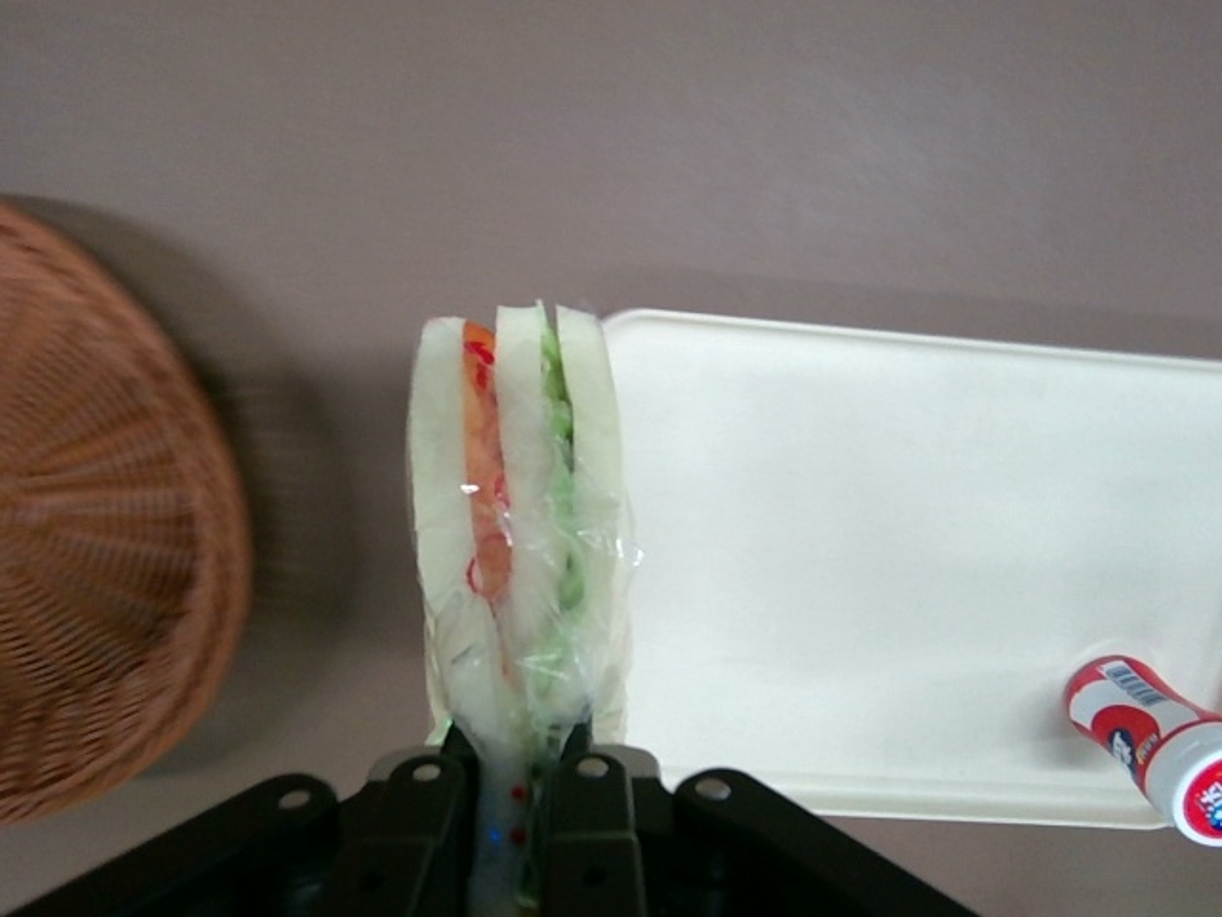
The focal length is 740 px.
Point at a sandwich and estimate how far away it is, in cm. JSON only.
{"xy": [518, 524], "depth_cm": 13.7}
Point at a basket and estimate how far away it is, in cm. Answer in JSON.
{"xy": [104, 553], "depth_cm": 35.4}
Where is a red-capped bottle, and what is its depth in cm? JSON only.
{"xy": [1154, 742], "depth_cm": 34.3}
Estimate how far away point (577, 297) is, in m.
0.346
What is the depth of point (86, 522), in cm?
35.0
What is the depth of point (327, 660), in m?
0.388
